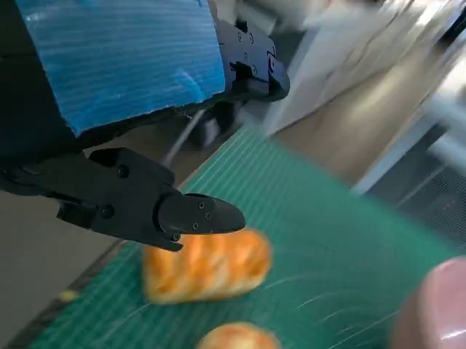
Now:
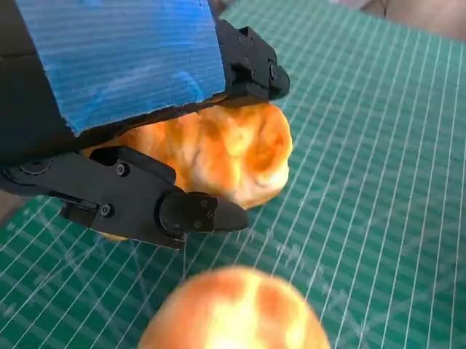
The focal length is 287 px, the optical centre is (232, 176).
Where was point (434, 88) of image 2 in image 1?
[338, 219]
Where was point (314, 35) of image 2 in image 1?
[274, 173]
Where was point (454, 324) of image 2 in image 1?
out of view
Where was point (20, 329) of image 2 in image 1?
out of view
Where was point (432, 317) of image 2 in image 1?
out of view
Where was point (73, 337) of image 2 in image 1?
out of view
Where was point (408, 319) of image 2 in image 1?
out of view
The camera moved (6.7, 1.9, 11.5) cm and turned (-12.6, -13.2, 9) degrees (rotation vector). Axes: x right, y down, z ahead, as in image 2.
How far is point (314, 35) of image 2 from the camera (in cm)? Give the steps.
Same point in image 1: (274, 173)
Lens distortion: small
With the camera's turn undone = (274, 173) rotated by (12.6, 13.2, -9) degrees = (341, 94)
Parallax in y = 94 - 35 = 59 px
Pixels from centre = 94 - 176 = -82 px
Depth = (focal length × move down - pixels from centre × move ahead) / parallax = (287 × 1.9 - (-82) × 11.5) / 59 = (545.3 - (-943)) / 59 = 1488.3 / 59 = 25.2 cm
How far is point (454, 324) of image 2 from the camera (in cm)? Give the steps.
Same point in image 1: out of view, so can't triangulate
Depth ≈ 13.6 cm
